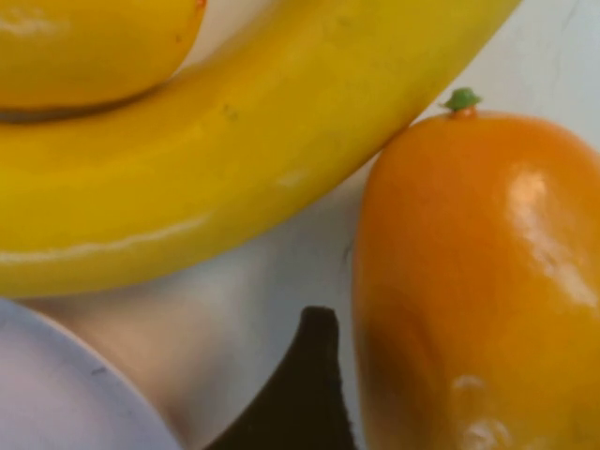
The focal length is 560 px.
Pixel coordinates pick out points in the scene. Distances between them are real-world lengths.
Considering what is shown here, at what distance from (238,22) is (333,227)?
0.06 metres

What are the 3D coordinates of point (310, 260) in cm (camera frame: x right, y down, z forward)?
(0.4, 0.8, 15.4)

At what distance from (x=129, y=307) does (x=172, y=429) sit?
3.8 centimetres

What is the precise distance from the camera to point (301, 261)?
0.15 metres

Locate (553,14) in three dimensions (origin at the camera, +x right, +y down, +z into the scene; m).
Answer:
(0.065, -0.055, 0.144)

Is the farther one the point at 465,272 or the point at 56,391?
the point at 56,391

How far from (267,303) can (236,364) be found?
0.066 ft

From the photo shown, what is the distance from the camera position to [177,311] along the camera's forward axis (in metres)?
0.16

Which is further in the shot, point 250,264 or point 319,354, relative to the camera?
point 250,264

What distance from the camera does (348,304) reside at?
156 mm

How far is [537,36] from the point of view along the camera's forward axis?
5.71 inches

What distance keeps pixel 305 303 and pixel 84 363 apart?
2.48 inches

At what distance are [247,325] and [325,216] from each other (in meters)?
0.04

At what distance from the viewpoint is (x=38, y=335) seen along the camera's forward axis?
0.15 metres

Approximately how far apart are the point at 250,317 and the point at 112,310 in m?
0.04

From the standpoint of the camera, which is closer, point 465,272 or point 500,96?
point 465,272

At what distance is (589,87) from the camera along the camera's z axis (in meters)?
0.15

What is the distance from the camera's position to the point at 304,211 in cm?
15.1

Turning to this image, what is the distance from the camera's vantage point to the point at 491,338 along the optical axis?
0.09 meters

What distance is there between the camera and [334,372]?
83mm

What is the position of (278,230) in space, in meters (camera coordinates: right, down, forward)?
(-0.005, -0.001, 0.152)
